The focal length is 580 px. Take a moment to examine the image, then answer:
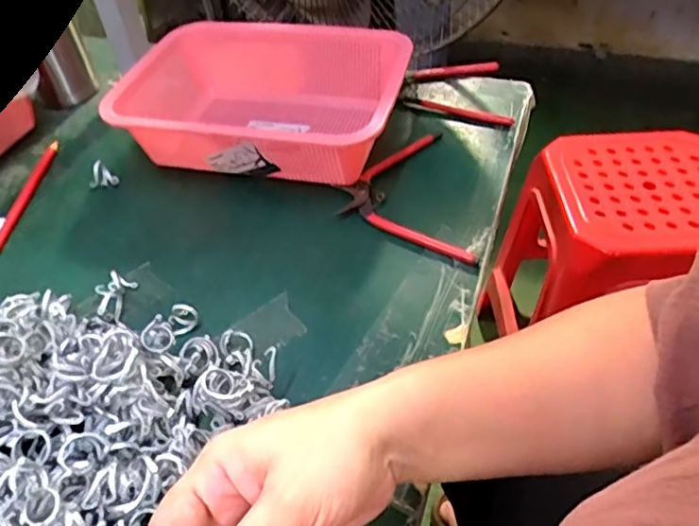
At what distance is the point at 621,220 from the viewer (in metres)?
0.84

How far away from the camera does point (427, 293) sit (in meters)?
0.45

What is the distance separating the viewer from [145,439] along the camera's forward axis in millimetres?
359

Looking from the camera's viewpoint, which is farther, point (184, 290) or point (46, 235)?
point (46, 235)

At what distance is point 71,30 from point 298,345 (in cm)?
47.4

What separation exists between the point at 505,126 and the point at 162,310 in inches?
14.49

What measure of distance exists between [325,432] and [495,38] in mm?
2095

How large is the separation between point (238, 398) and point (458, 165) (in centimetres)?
31.8

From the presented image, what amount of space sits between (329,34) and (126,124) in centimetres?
22.9

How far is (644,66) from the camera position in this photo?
194.4 cm

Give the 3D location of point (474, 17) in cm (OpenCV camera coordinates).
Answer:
(12.8, -25.0, 59.0)

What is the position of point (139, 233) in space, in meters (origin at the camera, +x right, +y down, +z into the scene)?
(-0.190, -0.027, 0.521)

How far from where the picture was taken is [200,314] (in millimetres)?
448

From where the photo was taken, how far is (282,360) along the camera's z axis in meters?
0.41

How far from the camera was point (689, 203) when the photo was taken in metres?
0.86

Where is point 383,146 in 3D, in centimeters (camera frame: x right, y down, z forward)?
(3.6, -12.0, 59.6)

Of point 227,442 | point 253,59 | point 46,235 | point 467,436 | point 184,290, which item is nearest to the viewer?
point 227,442

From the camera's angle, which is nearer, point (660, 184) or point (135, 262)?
point (135, 262)

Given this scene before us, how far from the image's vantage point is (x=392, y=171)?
21.22 inches

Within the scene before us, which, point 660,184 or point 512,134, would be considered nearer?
point 512,134

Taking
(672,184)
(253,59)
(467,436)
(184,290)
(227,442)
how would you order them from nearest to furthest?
(227,442), (467,436), (184,290), (253,59), (672,184)

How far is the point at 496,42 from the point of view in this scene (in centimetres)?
209.3
